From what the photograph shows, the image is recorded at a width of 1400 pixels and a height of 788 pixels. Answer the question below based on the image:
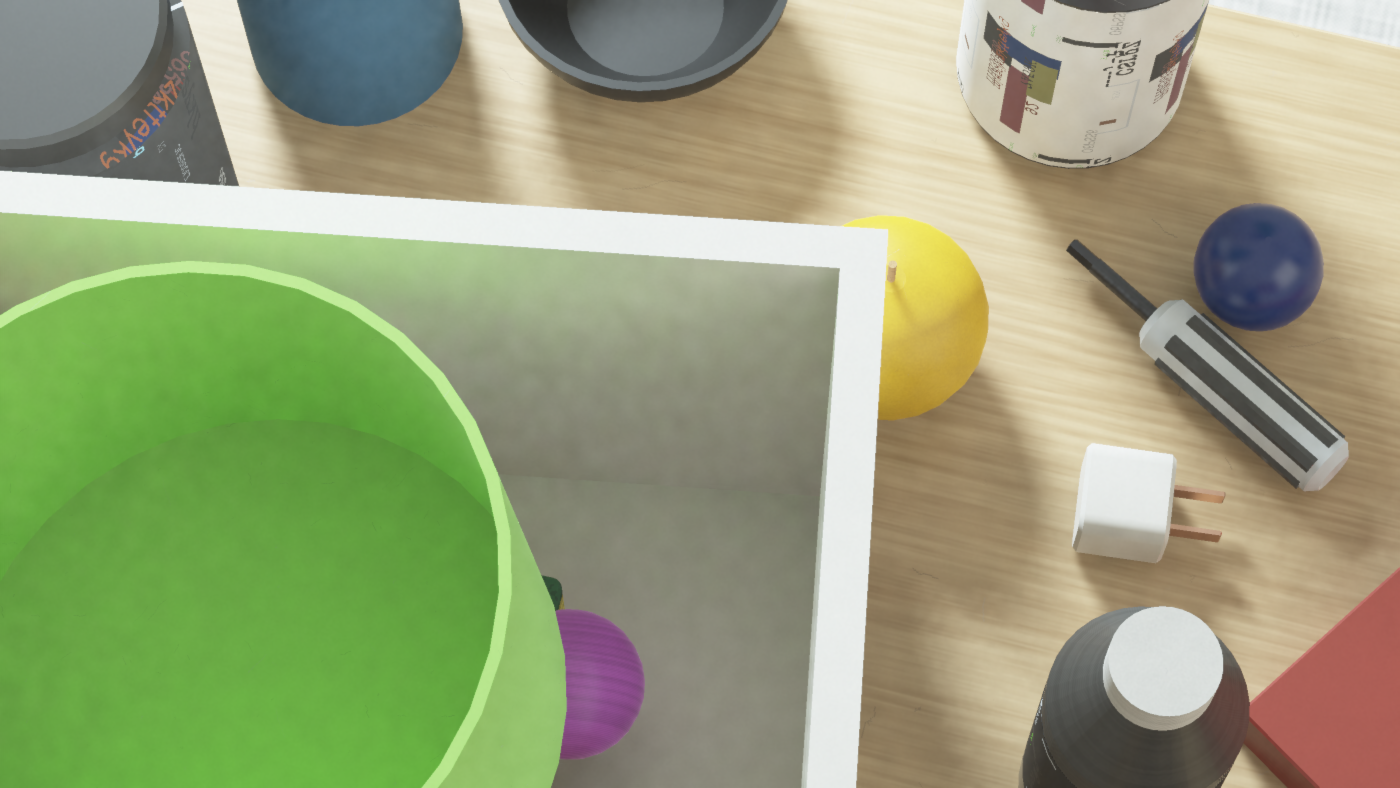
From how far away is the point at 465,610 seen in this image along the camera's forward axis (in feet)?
2.744

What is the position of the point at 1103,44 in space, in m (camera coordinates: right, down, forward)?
(0.119, -0.103, 0.950)

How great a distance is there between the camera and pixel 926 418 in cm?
99.7

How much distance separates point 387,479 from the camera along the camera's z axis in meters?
0.853

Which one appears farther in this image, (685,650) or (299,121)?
(299,121)

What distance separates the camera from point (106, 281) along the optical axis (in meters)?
0.783

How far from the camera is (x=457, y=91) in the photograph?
1.042 metres

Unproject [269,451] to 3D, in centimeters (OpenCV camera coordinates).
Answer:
(-11.5, 1.5, 86.0)

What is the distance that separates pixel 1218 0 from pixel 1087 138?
76.8 cm

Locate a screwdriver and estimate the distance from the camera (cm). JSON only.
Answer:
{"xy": [1231, 384], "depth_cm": 98.0}

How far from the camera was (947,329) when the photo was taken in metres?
0.954

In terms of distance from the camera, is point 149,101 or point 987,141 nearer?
point 149,101

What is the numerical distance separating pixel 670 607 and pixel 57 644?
0.666ft

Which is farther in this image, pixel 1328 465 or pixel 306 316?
pixel 1328 465

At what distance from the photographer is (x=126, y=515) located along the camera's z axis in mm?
858

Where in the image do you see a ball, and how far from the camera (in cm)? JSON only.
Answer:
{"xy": [1258, 267], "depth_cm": 97.5}

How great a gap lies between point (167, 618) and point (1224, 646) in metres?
0.286

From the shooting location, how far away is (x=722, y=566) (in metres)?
0.976

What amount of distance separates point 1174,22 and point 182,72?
0.291 m
